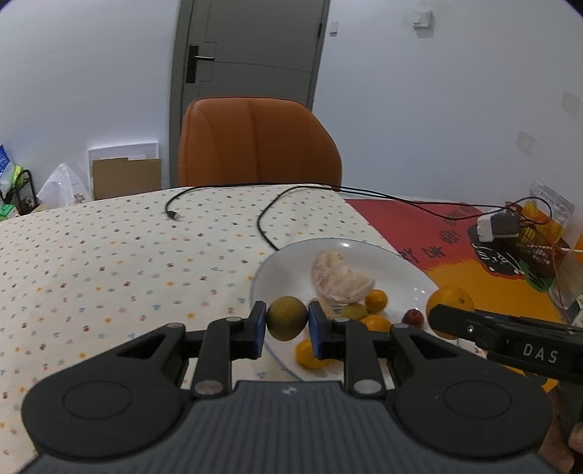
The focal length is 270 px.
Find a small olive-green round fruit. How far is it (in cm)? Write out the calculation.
Pixel: (287, 318)
Edge pixels: (287, 295), (287, 341)
Span in the image = 341 − 295 = 46 px
Physical span ≈ 2.3 cm
Distance from the camera = focal length × physical span / span in the image = 270 × 2.3 / 46 = 13.5 cm
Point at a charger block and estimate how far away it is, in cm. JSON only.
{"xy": [497, 226], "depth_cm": 44.8}
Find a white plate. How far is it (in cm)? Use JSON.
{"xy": [292, 263], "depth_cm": 28.7}
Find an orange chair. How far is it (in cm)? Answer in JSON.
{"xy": [255, 146], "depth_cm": 64.7}
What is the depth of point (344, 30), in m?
1.137
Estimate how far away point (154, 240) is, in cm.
32.7
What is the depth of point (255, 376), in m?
0.201
